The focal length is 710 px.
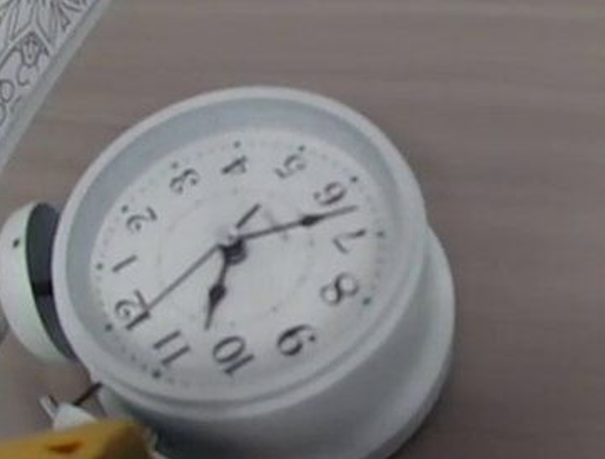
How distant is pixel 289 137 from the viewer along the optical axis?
0.198 meters

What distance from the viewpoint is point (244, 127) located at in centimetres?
20.3

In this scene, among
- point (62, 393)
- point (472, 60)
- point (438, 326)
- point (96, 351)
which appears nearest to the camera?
point (96, 351)

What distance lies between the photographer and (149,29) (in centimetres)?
33.2

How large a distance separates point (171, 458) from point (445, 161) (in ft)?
0.476

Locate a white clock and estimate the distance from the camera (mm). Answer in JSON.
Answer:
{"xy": [244, 292], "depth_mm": 176}

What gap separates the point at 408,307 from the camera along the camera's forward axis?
165mm

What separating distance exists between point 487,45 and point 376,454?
0.184m

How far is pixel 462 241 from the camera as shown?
22.8 cm

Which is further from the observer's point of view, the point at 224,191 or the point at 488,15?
the point at 488,15

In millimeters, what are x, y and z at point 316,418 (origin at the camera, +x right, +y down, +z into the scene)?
(2, 44, 161)

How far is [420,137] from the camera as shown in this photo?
0.259 meters

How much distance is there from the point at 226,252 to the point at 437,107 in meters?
0.122

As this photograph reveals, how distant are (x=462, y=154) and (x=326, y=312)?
0.361 ft

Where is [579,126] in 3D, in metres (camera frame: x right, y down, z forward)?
(0.105, -0.039, 0.249)

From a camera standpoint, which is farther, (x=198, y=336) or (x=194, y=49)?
(x=194, y=49)

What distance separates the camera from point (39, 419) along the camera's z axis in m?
0.216

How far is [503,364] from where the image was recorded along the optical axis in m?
0.200
